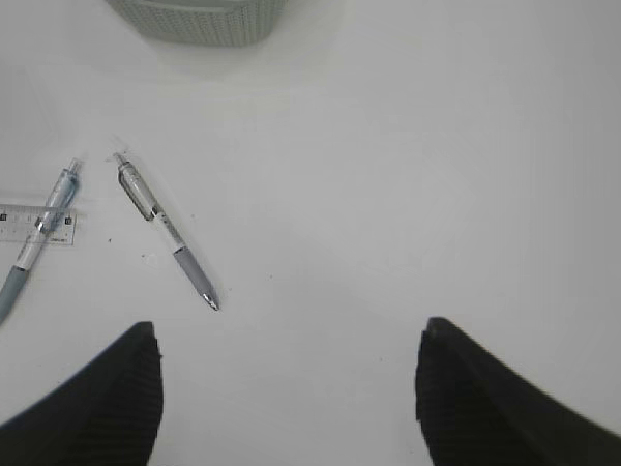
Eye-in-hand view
Q: fingers to the blue-grey pen @ (65, 190) how far
Round it.
A: 35 cm
Q: fingers to the grey pen @ (131, 182) how far
Round it.
A: 32 cm
